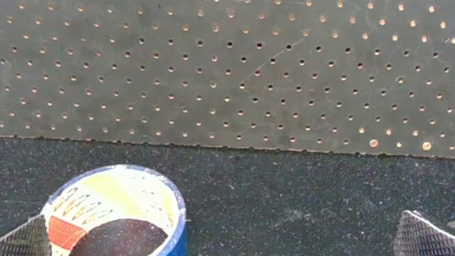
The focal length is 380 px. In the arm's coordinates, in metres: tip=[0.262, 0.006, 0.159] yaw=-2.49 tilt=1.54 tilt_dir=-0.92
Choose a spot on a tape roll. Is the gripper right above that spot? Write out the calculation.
Tape roll: pixel (117, 236)
Spot straight below the gripper: below the image
Error right in the image ≈ -0.076 m
Error up in the image ≈ 0.118 m
Image right, in the arm's axes = (cos(yaw), sin(yaw)) = (cos(-2.49), sin(-2.49)) = (-0.795, -0.606)
Image up, in the arm's axes = (-sin(yaw), cos(yaw)) = (0.606, -0.795)
Move = error right × image right + error up × image up = -0.076 × (-0.795, -0.606) + 0.118 × (0.606, -0.795) = (0.132, -0.048) m
Goal = tip + move = (0.262, 0.006) + (0.132, -0.048) = (0.394, -0.042) m
Distance to move = √(0.132² + (-0.048)²) = 0.140 m
Lined up (within 0.02 m)? 0.140 ≥ 0.02, so no
